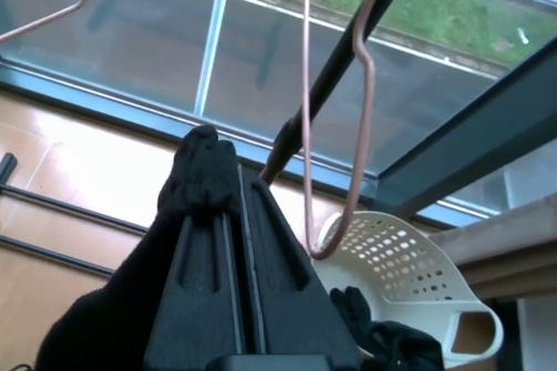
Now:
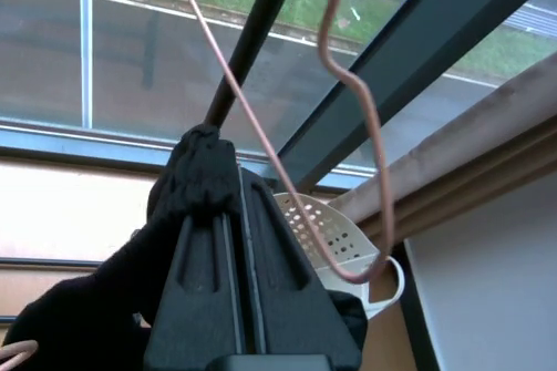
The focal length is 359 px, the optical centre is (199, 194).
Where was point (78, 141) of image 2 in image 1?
[186, 125]
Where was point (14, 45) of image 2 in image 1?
[150, 31]
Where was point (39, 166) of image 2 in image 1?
[147, 142]
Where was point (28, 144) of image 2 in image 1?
[142, 121]
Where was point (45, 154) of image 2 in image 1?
[155, 132]
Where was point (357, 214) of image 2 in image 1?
[461, 254]
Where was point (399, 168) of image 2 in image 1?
[525, 214]
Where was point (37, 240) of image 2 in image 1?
[131, 207]
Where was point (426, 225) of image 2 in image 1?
[548, 290]
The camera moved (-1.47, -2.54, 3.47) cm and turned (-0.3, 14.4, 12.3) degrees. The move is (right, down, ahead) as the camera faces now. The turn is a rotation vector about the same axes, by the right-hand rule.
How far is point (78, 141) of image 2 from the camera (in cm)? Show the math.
Same point in image 1: (186, 125)
Lens distortion: small
Corrected for the turn = (186, 125) rotated by (0.3, -14.4, -12.3) degrees = (78, 134)
Disparity in y = 134 − 141 = -7 px, too small to triangulate
Depth ≈ 124.5 cm
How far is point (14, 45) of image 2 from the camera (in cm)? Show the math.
Same point in image 1: (150, 31)
Lens distortion: small
Corrected for the turn = (150, 31) rotated by (0.3, -14.4, -12.3) degrees = (15, 41)
Disparity in y = 41 − 45 = -4 px, too small to triangulate
Depth ≈ 92.9 cm
